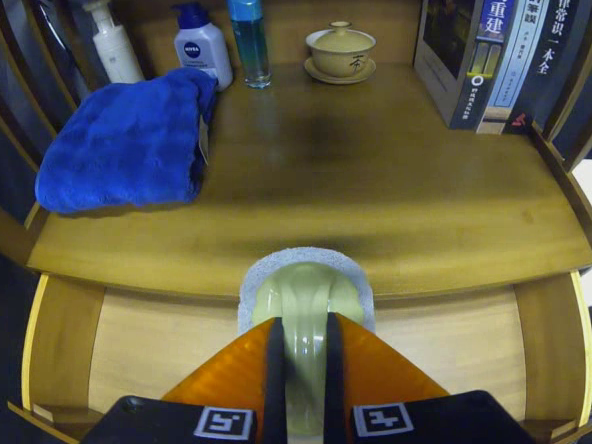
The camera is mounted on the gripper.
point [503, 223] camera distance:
24.4 centimetres
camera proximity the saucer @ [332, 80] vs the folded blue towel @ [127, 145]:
the folded blue towel
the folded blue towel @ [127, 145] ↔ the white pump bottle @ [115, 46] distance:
19.5 centimetres
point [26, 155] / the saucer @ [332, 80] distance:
36.6 centimetres
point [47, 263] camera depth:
25.1 centimetres
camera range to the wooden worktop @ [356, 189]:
27.9 centimetres
